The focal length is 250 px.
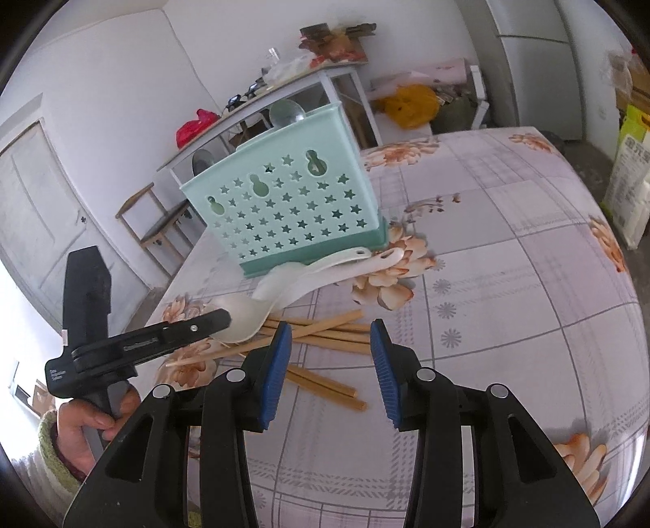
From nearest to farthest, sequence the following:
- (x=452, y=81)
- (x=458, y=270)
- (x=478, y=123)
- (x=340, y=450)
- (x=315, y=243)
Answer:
(x=340, y=450), (x=458, y=270), (x=315, y=243), (x=452, y=81), (x=478, y=123)

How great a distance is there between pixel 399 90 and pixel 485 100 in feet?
2.20

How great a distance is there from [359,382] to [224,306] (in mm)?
150

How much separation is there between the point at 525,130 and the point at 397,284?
0.46 metres

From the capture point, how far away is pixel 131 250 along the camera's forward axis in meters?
1.47

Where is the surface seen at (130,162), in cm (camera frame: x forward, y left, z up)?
(136.1, 158.9, 81.9)

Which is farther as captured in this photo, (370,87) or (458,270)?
(370,87)

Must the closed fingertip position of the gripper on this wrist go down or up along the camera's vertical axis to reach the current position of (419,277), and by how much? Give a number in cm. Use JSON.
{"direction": "up", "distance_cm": 2.7}

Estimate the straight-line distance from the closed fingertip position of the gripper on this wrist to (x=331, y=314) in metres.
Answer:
0.09

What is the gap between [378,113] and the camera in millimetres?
1449

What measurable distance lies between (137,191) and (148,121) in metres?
0.66

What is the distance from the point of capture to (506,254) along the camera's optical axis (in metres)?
0.18

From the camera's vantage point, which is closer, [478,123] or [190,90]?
[478,123]

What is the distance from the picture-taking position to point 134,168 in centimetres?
140.4

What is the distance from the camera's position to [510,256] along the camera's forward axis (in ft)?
0.59

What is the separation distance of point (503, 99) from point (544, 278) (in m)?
1.73

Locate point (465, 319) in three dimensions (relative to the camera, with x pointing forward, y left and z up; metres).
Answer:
(0.163, -0.097, -0.039)

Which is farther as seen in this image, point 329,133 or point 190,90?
point 190,90

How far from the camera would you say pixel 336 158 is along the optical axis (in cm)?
18.7

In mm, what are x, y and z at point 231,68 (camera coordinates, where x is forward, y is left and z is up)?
(1693, 967, 1893)

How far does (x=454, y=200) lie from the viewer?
0.870 ft

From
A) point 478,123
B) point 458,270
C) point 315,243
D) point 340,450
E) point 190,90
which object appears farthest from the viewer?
point 190,90

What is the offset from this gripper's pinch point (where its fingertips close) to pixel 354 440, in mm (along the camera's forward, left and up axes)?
(3, -13, -74)

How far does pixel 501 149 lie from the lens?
1.011 ft

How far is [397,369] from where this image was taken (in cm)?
8.2

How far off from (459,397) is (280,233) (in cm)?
22.1

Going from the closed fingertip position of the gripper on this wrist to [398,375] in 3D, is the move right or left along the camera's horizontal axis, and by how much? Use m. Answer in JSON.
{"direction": "right", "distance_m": 0.022}
